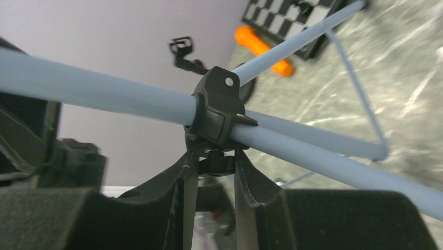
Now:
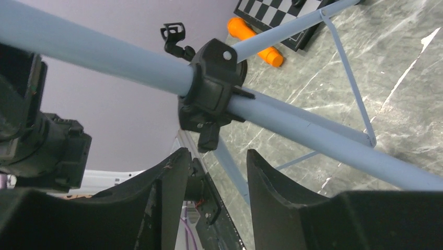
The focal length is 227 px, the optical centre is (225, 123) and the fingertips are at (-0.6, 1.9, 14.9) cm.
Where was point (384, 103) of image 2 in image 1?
[401, 116]
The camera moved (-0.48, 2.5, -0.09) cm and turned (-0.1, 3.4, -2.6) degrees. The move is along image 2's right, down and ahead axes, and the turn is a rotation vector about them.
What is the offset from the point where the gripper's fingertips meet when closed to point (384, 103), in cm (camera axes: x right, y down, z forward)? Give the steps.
In image 1: (401, 116)
Lens distortion: small
Without the rotation = (401, 116) rotated by (0.1, -3.4, 2.6) degrees = (381, 123)
Shift in y = 123 - 103 = 20 px
Pixels from centre = 123 - 123 = 0 px
Depth = (focal length × move down - pixels from centre × move ahead) / shift = (227 × 2.5 - 0 × (-0.09)) / 20 = (567.5 - 0) / 20 = 567.5 / 20 = 28.4 cm
Right of the camera ≈ 20.1 cm
Down from the camera ≈ -2.6 cm
From the fingertips = (right, down, depth) - fingertips = (20.1, -2.6, 28.4) - (-0.6, 1.9, 14.9) = (20.7, -4.5, 13.5) cm
Would closing now pinch that exact spot? no
